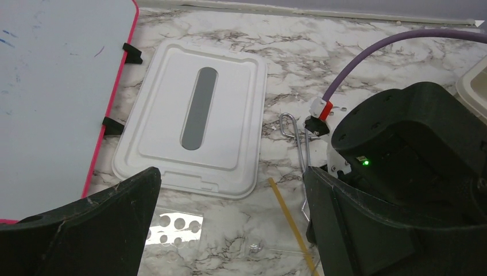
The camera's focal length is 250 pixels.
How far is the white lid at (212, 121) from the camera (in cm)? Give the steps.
True size ≈ 21.2 cm
Opposite edges: (132, 107), (261, 130)
Size in the image = √((261 - 132)² + (130 - 107)²) = 131 px
Distance = focal length · true size / size in the image = 250 · 21.2 / 131 = 40.5 cm
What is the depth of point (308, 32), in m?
0.569
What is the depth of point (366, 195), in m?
0.100
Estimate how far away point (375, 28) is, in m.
0.612
